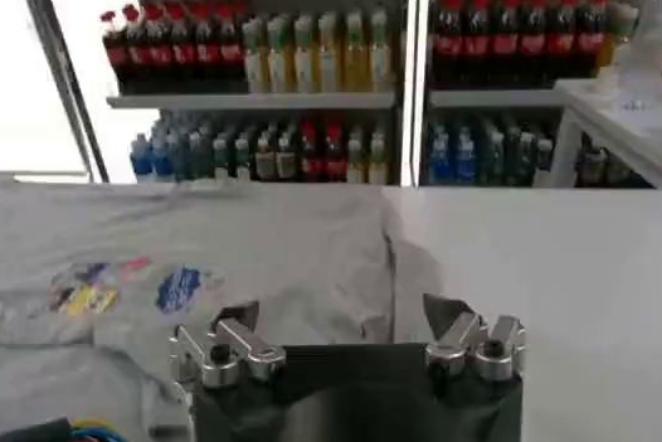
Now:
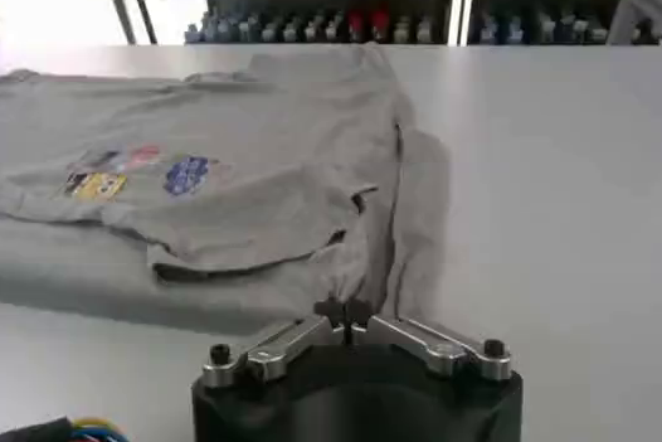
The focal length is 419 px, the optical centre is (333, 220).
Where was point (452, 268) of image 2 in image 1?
out of view
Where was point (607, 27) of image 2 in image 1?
[551, 139]
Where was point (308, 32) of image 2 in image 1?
[261, 142]
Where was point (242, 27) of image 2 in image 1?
[193, 137]
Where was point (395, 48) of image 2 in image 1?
[345, 190]
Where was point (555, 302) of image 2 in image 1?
out of view
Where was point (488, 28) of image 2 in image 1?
[440, 138]
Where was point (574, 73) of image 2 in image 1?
[545, 226]
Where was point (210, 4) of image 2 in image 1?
[163, 113]
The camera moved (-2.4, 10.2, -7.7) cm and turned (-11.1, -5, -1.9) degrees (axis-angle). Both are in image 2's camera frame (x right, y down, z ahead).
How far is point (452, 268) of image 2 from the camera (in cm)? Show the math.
Match in image 1: out of view, so can't triangulate
Estimated depth ≈ 27.0 cm
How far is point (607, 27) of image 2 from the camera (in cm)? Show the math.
Match in image 1: (551, 139)
Lens distortion: small
Corrected for the turn = (551, 139) rotated by (11.1, 5, 1.9) degrees = (619, 52)
Parallax in y = 52 − 27 = 25 px
Pixels from centre = 52 − 220 = -168 px
Depth = (focal length × move down − pixels from centre × move ahead) / parallax = (419 × 10.2 − (-168) × (-7.7)) / 25 = (4273.8 − 1293.6) / 25 = 2980.2 / 25 = 119.2 cm
